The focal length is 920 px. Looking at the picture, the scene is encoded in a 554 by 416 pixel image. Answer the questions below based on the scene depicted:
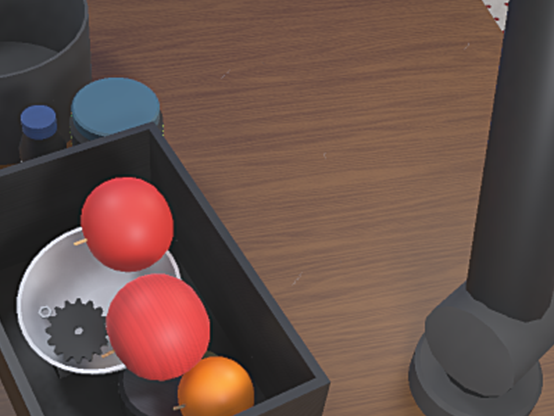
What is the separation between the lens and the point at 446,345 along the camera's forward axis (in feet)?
2.381

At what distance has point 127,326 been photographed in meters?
0.655

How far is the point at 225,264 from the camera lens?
2.482 feet

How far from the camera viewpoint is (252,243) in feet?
2.943

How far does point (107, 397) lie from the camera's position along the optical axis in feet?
2.517

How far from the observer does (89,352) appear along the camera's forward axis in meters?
0.726

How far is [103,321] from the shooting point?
734 mm

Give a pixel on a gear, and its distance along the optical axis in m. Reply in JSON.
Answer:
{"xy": [72, 321], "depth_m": 0.730}

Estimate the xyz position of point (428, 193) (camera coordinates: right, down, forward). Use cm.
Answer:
(15.6, -1.5, 96.2)

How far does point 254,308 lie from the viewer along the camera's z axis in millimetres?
730

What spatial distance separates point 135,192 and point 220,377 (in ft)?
0.520

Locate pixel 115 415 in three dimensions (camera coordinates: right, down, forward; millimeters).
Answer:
(-134, 173, 757)
